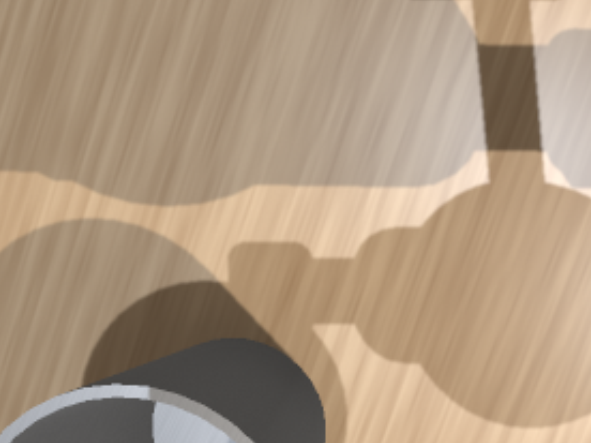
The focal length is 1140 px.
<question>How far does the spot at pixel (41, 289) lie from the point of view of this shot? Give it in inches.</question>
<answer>14.8in</answer>
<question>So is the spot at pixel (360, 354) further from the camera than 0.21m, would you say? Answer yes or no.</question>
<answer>Yes</answer>
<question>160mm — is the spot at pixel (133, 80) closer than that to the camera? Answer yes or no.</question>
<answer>No</answer>
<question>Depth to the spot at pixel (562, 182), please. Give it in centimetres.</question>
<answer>33.8cm</answer>
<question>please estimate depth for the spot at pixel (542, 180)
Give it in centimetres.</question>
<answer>33.9cm</answer>
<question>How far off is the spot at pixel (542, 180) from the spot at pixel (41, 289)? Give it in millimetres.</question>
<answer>163mm</answer>
